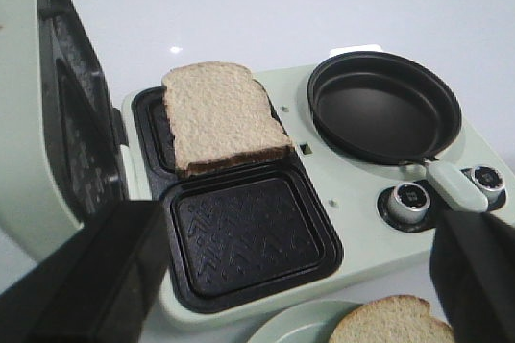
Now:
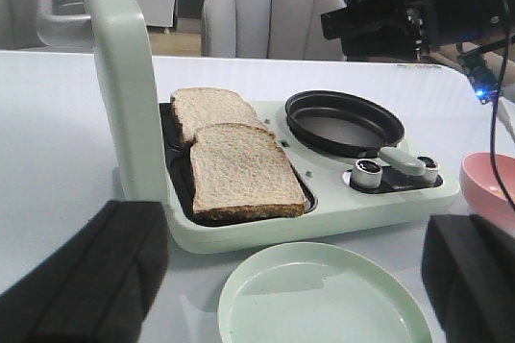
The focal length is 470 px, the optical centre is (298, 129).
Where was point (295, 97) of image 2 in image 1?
[321, 67]
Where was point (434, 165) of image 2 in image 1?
[499, 181]
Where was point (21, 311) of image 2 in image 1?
on the gripper
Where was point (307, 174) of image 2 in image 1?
[332, 203]
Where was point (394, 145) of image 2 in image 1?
[448, 145]
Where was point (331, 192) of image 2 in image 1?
[361, 233]
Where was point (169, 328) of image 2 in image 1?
out of view
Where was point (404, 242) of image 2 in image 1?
hidden
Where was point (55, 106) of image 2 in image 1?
hidden
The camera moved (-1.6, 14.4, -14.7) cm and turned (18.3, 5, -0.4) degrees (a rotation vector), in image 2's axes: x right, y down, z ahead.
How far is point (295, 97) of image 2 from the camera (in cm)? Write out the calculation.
In image 1: (321, 67)
Lens distortion: small
Corrected for the turn = (321, 67) rotated by (-18.3, -5, 0.4) degrees = (280, 219)
Parallax in y = 219 - 97 = 122 px
Pixels from centre = 219 - 129 = 90 px
Depth = (focal length · move down - pixels from centre · move ahead) / parallax = (470 · 14.4 - 90 · (-14.7)) / 122 = (6768 - (-1323)) / 122 = 8091 / 122 = 66.3 cm
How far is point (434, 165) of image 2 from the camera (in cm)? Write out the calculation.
In image 1: (499, 181)
Lens distortion: small
Corrected for the turn = (499, 181) rotated by (-18.3, -5, 0.4) degrees = (467, 341)
Parallax in y = 341 - 165 = 176 px
Pixels from centre = 341 - 129 = 212 px
Depth = (focal length · move down - pixels from centre · move ahead) / parallax = (470 · 14.4 - 212 · (-14.7)) / 176 = (6768 - (-3116.4)) / 176 = 9884.4 / 176 = 56.2 cm
